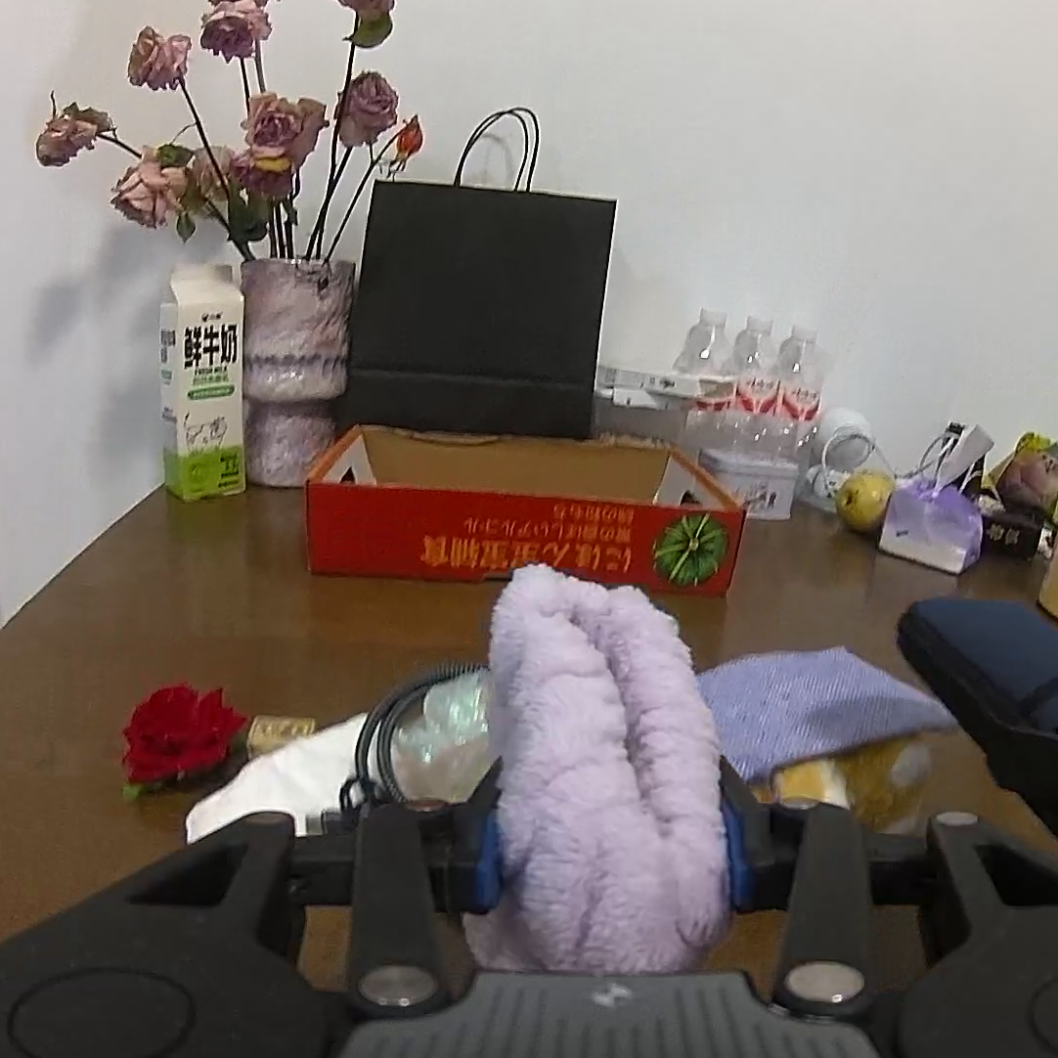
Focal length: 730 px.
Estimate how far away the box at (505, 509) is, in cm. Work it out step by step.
Real size ≈ 32.5 cm
Edge pixels: (305, 498), (742, 523)
Apparent size = √((742 − 305)² + (523 − 498)²) = 438 px
Distance = focal length × real size ÷ apparent size = 730 × 32.5 ÷ 438 = 54.2 cm
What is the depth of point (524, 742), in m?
0.119
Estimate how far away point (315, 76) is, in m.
0.639
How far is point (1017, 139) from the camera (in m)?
0.819
